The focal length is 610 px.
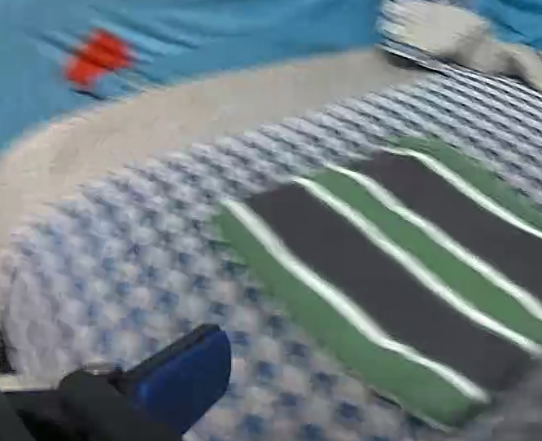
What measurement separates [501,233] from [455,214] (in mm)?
31

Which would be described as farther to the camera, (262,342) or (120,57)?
(120,57)

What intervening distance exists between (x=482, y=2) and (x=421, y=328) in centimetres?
48.3

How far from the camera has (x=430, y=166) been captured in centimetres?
39.9

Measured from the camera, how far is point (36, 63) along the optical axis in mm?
447

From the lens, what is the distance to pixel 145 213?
16.31 inches

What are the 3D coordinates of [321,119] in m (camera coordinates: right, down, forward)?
(0.043, -0.086, 0.517)

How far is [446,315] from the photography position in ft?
1.01

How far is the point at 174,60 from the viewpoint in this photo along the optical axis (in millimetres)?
513

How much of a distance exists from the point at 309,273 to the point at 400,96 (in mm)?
282

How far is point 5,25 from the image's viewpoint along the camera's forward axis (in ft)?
1.38

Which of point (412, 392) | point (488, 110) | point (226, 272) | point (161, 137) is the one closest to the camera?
point (412, 392)

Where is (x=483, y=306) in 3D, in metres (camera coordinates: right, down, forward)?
(0.113, 0.047, 0.310)

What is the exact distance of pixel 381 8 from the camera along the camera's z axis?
0.60 m

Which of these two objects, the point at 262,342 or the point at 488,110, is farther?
the point at 488,110

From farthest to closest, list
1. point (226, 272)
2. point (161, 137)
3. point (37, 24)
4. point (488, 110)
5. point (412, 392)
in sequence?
point (488, 110) > point (161, 137) > point (37, 24) > point (226, 272) > point (412, 392)

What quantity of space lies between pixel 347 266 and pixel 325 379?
6.7 centimetres

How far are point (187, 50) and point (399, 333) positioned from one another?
0.33m

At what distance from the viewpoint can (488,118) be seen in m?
0.52

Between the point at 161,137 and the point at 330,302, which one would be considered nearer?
the point at 330,302

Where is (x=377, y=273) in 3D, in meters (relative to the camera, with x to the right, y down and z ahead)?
(0.058, 0.029, 0.333)

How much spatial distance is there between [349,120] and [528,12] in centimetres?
27.0

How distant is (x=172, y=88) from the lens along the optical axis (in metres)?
0.52
